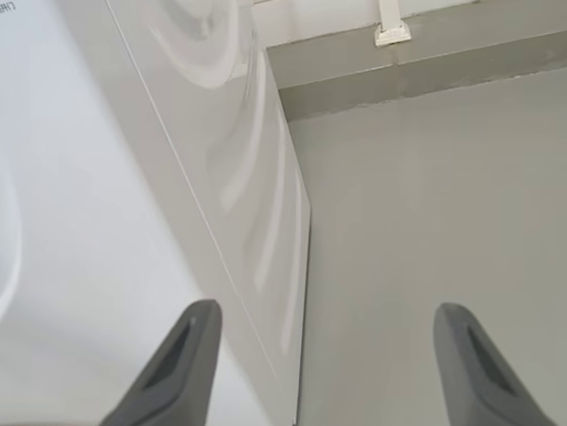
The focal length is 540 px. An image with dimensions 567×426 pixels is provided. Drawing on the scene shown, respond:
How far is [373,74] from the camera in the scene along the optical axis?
3.321ft

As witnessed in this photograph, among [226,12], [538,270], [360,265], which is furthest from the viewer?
[360,265]

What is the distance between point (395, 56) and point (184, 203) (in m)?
0.766

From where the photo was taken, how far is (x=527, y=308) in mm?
582

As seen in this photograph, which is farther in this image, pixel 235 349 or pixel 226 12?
pixel 226 12

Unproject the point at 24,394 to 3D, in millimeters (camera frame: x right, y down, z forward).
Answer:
(-218, 153, 463)

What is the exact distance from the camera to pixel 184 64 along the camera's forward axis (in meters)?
0.396

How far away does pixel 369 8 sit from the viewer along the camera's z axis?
42.52 inches

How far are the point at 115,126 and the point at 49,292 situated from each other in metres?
0.146

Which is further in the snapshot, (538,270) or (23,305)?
(538,270)

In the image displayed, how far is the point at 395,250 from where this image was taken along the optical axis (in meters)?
0.715

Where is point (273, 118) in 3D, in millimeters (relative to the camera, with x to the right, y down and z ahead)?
(-12, -113, 654)

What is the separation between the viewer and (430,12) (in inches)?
45.22

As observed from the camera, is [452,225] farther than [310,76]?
No

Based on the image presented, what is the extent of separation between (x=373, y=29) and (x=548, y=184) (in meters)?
0.535

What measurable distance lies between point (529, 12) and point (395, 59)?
27.8 cm

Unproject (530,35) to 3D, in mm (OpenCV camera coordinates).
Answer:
(436, -313, 947)

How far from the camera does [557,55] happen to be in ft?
3.139

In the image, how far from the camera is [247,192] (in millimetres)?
502

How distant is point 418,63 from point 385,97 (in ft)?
0.284

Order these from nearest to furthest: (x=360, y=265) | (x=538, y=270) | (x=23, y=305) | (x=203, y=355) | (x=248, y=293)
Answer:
(x=203, y=355)
(x=23, y=305)
(x=248, y=293)
(x=538, y=270)
(x=360, y=265)

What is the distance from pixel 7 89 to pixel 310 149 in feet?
2.381

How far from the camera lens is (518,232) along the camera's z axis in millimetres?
678
